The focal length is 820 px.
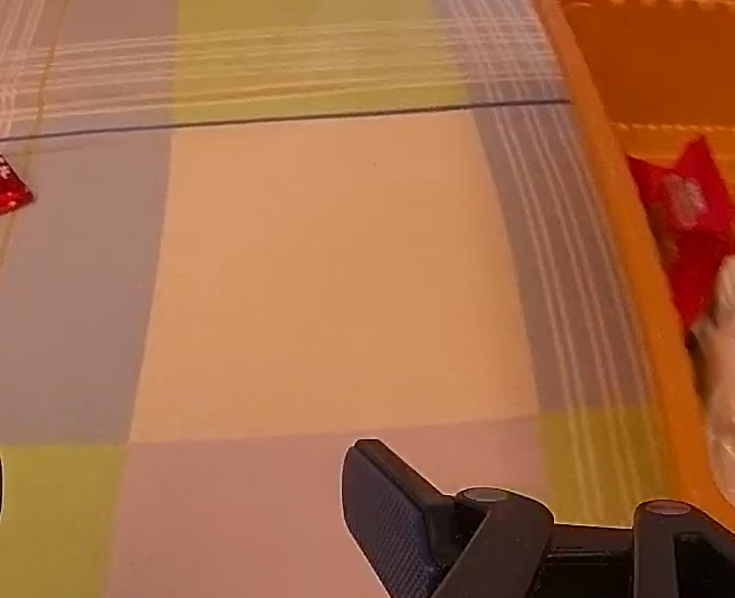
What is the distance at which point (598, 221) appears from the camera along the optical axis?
0.36 metres

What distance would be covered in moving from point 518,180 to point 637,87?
8.1 centimetres

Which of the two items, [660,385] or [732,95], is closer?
[660,385]

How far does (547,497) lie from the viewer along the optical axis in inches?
10.89

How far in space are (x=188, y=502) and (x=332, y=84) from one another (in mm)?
233

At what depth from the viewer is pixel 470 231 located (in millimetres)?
354

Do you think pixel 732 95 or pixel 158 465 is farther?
pixel 732 95

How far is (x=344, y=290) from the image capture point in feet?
1.09

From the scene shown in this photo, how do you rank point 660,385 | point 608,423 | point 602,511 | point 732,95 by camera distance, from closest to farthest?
1. point 660,385
2. point 602,511
3. point 608,423
4. point 732,95

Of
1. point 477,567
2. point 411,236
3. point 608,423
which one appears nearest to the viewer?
point 477,567

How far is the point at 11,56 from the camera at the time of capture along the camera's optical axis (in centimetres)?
43.3

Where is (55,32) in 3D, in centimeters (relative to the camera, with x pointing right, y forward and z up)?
(-17.8, 44.9, 15.7)

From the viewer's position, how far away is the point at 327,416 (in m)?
0.29

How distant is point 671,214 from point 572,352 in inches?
2.53

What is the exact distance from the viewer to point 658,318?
9.56 inches

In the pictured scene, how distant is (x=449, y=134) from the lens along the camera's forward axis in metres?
0.39

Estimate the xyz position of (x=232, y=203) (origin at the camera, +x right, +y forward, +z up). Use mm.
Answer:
(-58, 361, 41)

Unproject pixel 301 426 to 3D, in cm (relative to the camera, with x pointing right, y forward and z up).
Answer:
(-2.3, 29.2, -4.4)

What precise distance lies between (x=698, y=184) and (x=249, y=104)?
0.729 feet

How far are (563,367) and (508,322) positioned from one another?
0.03m

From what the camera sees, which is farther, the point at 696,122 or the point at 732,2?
the point at 696,122

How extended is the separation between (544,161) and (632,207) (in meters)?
0.12

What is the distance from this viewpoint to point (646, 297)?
24.9 centimetres
